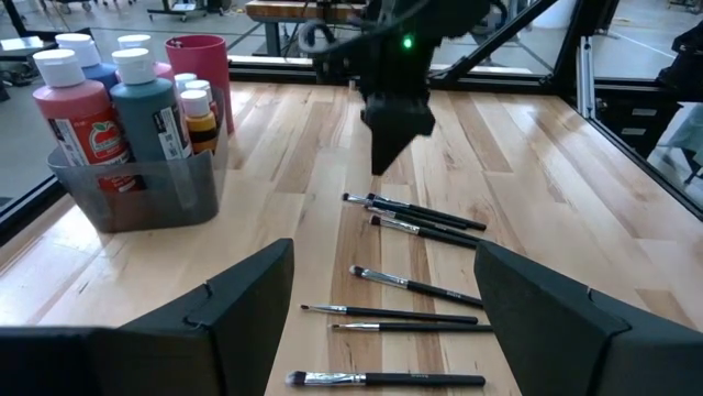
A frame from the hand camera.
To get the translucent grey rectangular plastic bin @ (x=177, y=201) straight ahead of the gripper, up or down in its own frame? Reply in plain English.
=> In the gripper's frame, the vertical direction toward the translucent grey rectangular plastic bin @ (x=177, y=201) is down.
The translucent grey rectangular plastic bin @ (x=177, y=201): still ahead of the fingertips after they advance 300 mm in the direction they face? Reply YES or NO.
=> NO
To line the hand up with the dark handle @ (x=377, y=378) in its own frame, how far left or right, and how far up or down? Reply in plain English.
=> To center the dark handle @ (x=377, y=378) on the tool axis, the gripper moves 6 mm right and 142 mm down.
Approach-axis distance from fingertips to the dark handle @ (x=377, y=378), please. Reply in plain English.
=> The forward offset of the dark handle @ (x=377, y=378) from the gripper's fingertips along the gripper's axis is 91 mm.
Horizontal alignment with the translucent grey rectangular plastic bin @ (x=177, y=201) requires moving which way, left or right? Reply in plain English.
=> Aligning the TCP with the translucent grey rectangular plastic bin @ (x=177, y=201) requires a shift to the left.
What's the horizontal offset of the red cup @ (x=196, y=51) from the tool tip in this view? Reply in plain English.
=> The lateral shift required before the jaws line up with the red cup @ (x=196, y=51) is 210 mm left.
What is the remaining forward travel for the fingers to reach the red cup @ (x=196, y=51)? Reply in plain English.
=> Depth-wise, along the approach, the red cup @ (x=196, y=51) lies in front of the fingers by 386 mm.
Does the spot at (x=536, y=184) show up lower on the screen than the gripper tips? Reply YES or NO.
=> NO.
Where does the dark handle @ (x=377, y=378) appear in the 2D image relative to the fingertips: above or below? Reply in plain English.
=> The dark handle @ (x=377, y=378) appears below the fingertips in the 2D image.
